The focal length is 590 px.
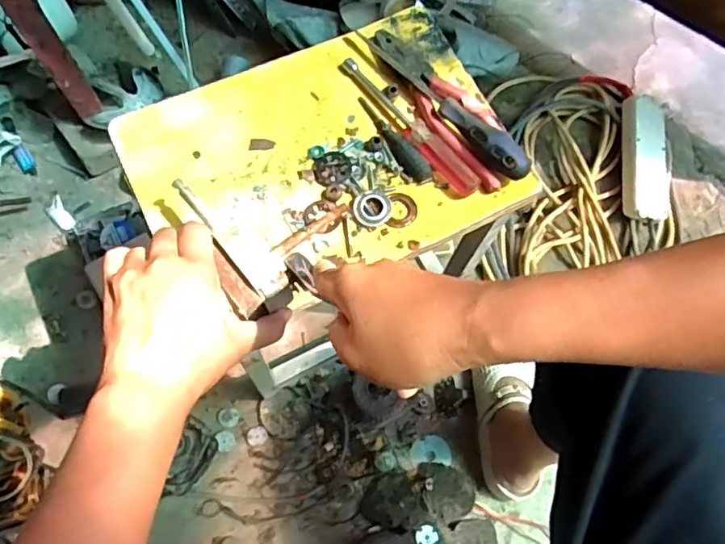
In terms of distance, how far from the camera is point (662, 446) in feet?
1.39

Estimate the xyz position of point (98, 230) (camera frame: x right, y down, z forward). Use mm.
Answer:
(-408, -64, 911)

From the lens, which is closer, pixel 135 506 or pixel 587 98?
pixel 135 506

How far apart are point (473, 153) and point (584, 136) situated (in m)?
0.61

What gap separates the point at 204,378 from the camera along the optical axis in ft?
1.22

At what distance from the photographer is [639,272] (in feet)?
0.87

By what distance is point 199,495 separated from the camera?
83.0 centimetres

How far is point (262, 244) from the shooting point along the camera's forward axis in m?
0.50

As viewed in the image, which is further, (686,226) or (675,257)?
(686,226)

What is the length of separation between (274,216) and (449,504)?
515 millimetres

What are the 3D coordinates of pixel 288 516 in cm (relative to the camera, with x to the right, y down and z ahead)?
(-10.3, 34.1, 81.8)

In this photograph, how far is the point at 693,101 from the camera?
113.2 centimetres

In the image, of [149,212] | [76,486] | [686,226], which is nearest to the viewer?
[76,486]

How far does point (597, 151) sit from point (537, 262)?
0.25 m

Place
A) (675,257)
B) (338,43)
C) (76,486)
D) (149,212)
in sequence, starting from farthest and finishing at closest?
(338,43)
(149,212)
(76,486)
(675,257)

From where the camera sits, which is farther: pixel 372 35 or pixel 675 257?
pixel 372 35

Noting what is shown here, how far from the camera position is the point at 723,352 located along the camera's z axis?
0.832ft

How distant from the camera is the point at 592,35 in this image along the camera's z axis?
3.860 ft

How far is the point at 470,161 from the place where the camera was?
20.60 inches

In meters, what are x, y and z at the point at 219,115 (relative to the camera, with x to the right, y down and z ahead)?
(-0.132, -0.144, 0.541)

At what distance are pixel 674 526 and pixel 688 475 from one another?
3.7 cm

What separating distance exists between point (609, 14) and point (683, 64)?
17.5 cm

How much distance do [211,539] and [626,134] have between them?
92.9cm
